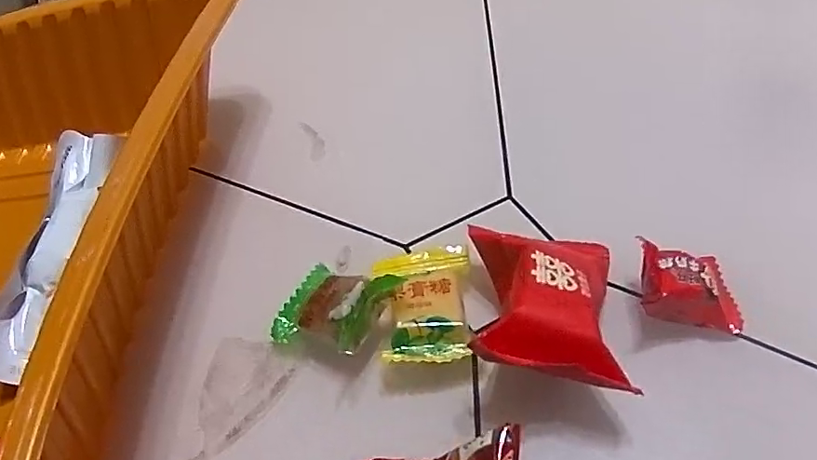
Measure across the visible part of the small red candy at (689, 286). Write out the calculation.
True size ≈ 2.2 cm
Edges: (681, 323), (697, 255)
Size in the image = √((697 − 681)² + (323 − 255)²) = 70 px
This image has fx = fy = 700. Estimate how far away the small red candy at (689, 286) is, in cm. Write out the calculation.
Depth = focal length × true size ÷ size in the image = 700 × 2.2 ÷ 70 = 22.0 cm
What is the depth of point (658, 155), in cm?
26.7
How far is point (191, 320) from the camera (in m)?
0.23
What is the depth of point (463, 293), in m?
0.23
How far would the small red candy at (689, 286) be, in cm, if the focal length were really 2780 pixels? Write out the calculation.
Depth = focal length × true size ÷ size in the image = 2780 × 2.2 ÷ 70 = 87.4 cm
